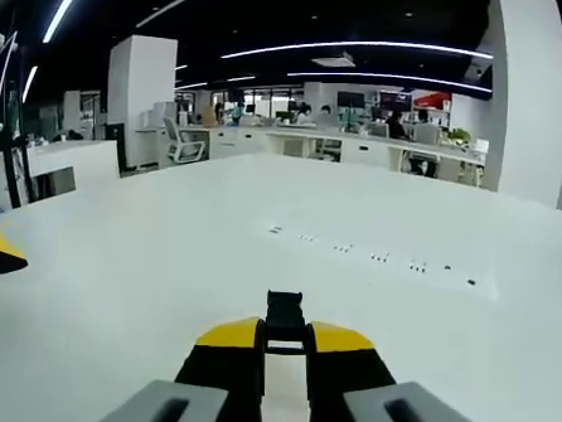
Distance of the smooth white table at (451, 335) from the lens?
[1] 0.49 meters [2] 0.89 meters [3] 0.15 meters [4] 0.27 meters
3
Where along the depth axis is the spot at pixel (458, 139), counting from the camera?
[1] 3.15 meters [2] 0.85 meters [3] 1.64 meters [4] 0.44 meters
1
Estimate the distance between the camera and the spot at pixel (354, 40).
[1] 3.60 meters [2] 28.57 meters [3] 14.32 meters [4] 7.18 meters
1
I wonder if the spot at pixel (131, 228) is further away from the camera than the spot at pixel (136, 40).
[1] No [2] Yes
1
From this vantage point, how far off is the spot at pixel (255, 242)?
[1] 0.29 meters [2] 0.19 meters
1
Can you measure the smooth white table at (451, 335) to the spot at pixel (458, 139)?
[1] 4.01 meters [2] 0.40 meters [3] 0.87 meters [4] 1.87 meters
1
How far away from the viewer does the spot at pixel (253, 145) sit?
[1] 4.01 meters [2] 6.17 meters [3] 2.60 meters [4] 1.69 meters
3
